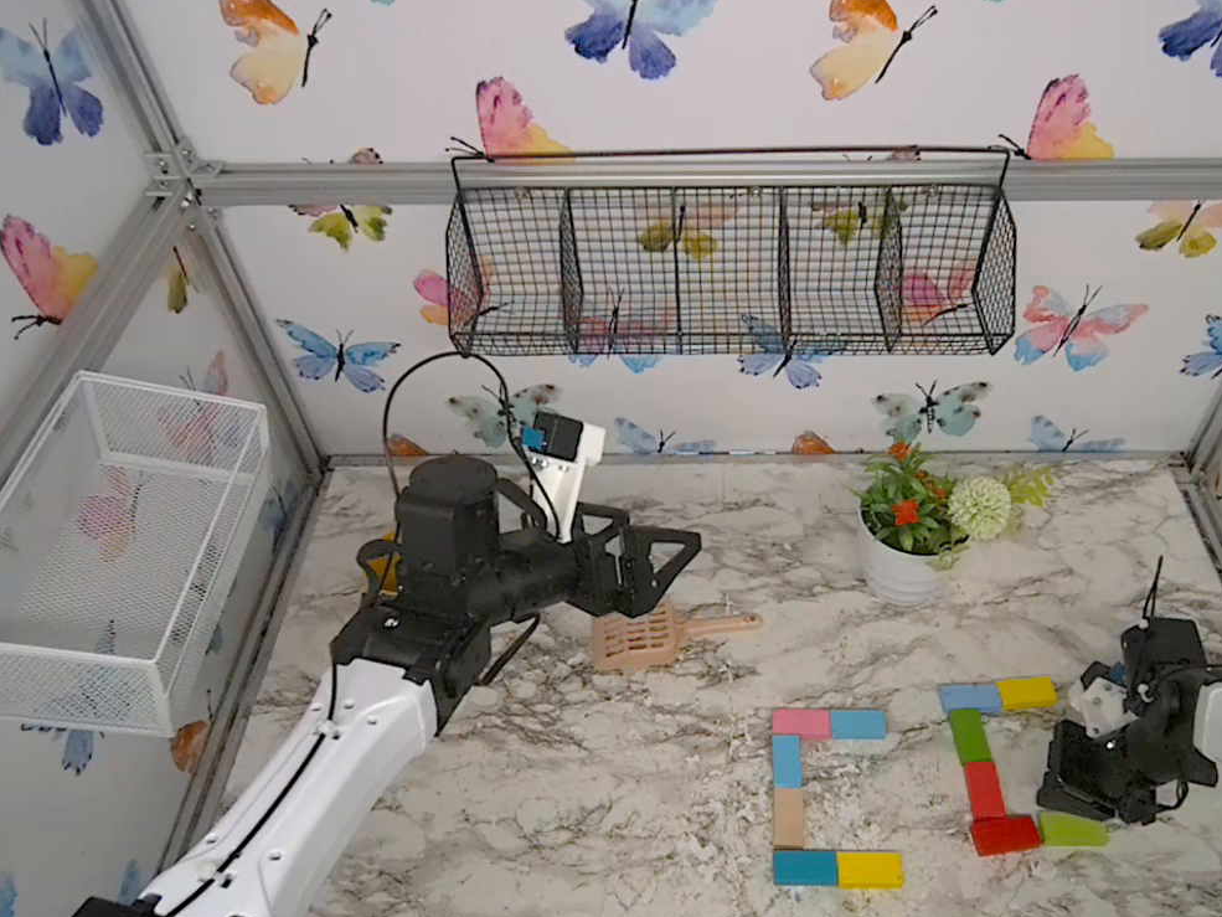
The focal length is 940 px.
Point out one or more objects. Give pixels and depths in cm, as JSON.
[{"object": "green flat building block", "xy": [970, 736], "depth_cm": 98.8}, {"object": "natural wood building block", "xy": [789, 807], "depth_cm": 92.1}, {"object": "red flat building block", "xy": [986, 797], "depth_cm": 93.6}, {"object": "pink building block", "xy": [811, 725], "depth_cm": 97.9}, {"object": "pale blue building block", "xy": [957, 697], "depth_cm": 100.4}, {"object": "yellow long building block", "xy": [1039, 691], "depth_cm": 99.5}]
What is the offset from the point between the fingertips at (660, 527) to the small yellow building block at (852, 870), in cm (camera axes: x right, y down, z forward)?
17.5, 32.1, 10.9
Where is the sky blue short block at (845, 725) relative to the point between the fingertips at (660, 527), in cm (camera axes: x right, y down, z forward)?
18.3, 20.3, 21.1
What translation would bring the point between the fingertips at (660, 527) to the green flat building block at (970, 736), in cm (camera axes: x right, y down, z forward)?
31.6, 21.6, 21.5
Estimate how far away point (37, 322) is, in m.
0.797
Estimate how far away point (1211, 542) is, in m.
1.179
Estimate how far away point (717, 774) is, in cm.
95.6
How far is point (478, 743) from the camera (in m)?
0.974
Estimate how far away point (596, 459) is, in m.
0.699
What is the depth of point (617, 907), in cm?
86.8
